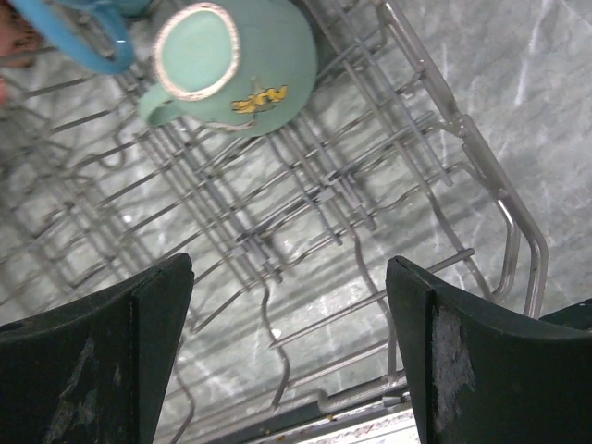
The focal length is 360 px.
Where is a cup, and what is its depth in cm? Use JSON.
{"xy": [235, 60], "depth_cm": 17.5}
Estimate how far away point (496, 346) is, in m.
0.066
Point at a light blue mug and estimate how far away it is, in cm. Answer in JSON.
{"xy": [109, 13], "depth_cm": 22.1}
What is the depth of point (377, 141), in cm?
24.2
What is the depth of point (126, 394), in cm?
9.5
